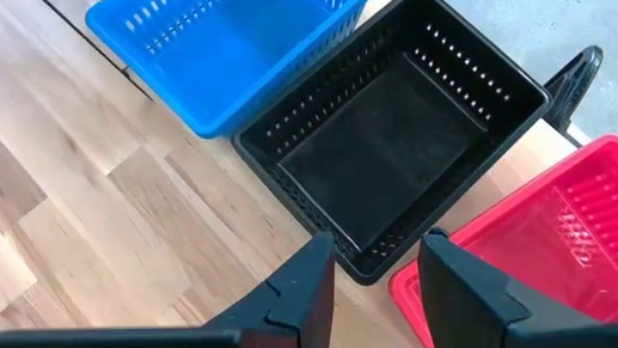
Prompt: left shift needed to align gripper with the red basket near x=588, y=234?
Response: no

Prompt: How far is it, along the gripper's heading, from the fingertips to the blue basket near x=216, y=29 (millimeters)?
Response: 245 millimeters

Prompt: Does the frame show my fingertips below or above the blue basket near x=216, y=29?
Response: below

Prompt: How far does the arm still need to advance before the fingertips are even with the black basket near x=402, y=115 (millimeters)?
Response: 211 millimeters

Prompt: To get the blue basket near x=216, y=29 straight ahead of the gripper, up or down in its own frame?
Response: up

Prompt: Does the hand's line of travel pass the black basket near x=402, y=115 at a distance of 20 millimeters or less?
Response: no

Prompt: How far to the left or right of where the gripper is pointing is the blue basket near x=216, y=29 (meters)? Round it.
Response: 0.11 meters left

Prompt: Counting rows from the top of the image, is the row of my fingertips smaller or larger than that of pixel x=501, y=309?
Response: smaller

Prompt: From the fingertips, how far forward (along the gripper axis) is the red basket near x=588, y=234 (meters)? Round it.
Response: 0.16 meters

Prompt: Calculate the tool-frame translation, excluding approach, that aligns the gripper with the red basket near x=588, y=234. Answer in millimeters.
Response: 174 millimeters right / 83 millimeters down

